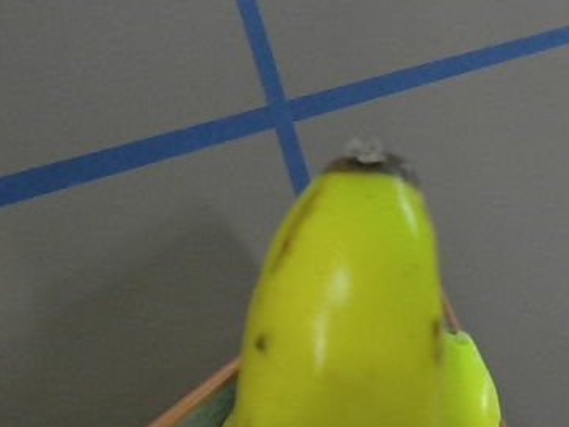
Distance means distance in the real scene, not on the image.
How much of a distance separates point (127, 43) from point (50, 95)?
0.122 feet

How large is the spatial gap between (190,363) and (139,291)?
3.5 centimetres

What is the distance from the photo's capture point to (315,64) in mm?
329

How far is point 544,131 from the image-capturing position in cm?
41.3

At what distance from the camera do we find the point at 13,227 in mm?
253

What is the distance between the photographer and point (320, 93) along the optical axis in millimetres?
330

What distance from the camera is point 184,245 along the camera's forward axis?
288mm

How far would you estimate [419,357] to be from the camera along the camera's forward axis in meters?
0.142

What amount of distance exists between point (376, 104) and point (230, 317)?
123 mm

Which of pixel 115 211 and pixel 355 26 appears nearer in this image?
pixel 115 211

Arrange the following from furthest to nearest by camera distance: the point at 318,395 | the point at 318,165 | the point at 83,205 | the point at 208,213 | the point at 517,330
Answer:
the point at 517,330, the point at 318,165, the point at 208,213, the point at 83,205, the point at 318,395

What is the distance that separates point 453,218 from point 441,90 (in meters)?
0.064

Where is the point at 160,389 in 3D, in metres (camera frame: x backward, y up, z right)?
(-0.279, -0.065, -0.046)

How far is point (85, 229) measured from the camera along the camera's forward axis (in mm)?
267

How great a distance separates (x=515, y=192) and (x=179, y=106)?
0.644 feet

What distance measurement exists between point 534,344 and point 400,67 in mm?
161

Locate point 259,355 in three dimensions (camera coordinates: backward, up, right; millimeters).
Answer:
(-147, -28, -5)

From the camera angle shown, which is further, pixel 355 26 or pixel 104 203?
pixel 355 26

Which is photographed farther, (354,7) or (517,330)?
(517,330)

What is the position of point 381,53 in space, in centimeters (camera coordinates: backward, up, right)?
(-35.1, 7.6, 4.6)

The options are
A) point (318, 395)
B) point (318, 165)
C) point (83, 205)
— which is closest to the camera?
point (318, 395)

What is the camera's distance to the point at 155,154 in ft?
0.932

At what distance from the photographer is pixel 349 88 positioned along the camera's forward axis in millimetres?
339
